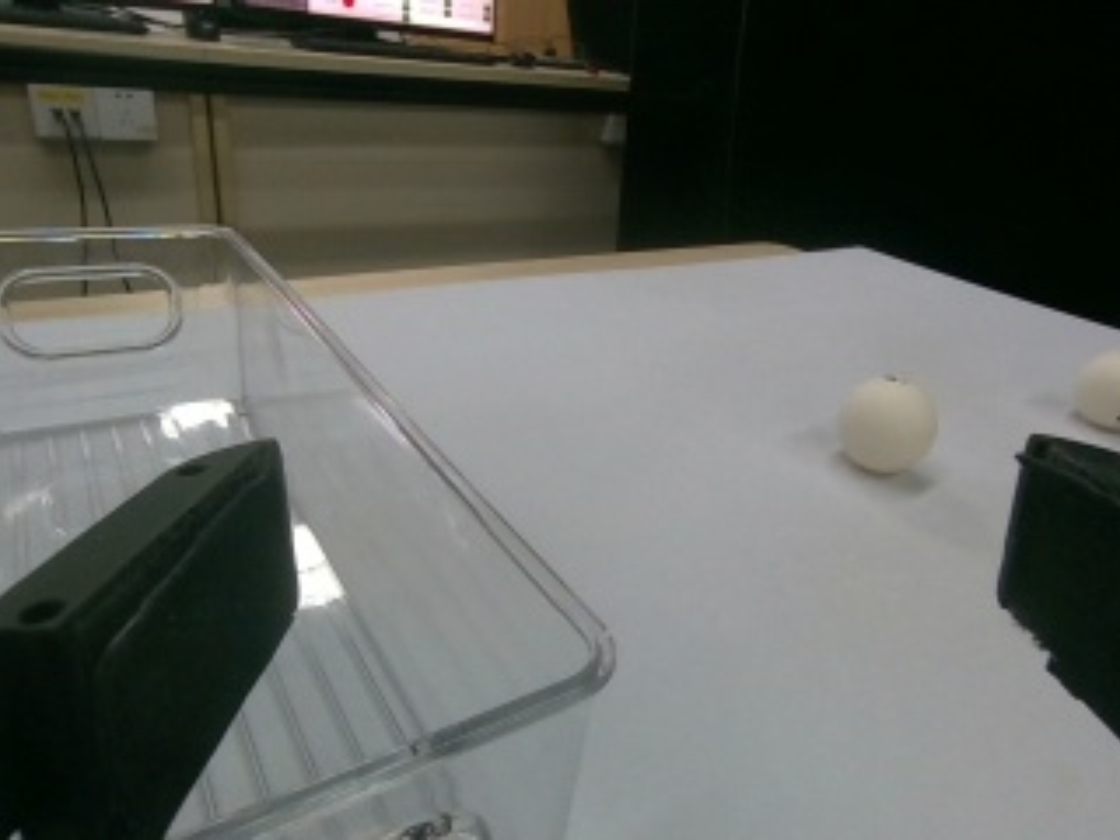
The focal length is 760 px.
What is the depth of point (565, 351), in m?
0.400
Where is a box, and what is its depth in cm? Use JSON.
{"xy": [68, 358], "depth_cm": 27.7}
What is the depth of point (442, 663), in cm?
16.5
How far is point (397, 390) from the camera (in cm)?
33.9
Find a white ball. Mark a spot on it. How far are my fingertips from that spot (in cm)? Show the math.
Where the fingertips would meet: at (640, 463), depth ≈ 11.2 cm
White ball: at (887, 414), depth ≈ 30.1 cm
Ahead = object depth − fingertip depth = 30.1 − 11.2 = 18.9 cm
Right of the fingertips ≈ 11.6 cm
Down from the fingertips ≈ -0.8 cm
Total distance = √(ahead² + right² + down²) = √(18.9² + 11.6² + (-0.8)²) = 22.2 cm
